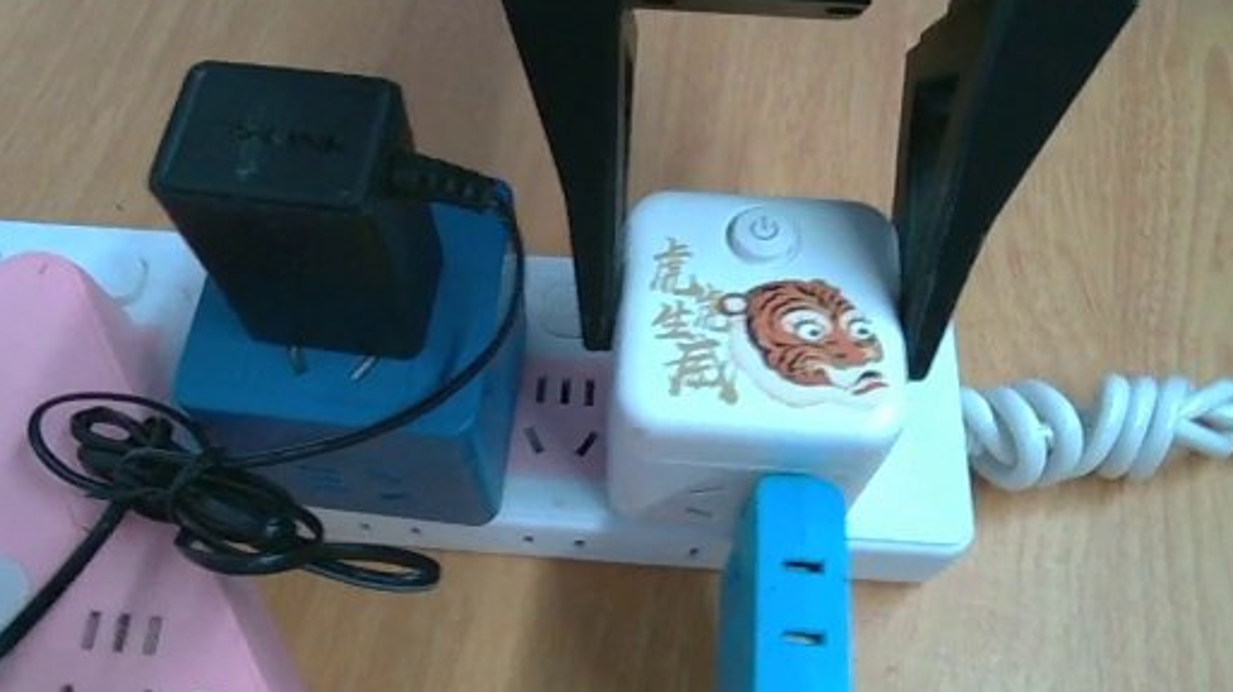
<question>Width across the black plug near (277, 157), please.</question>
<answer>It measures about 46 mm.</answer>
<question>Which is closest to the camera between the small blue adapter near (784, 594) and the black plug near (277, 157)?</question>
<answer>The black plug is closer.</answer>
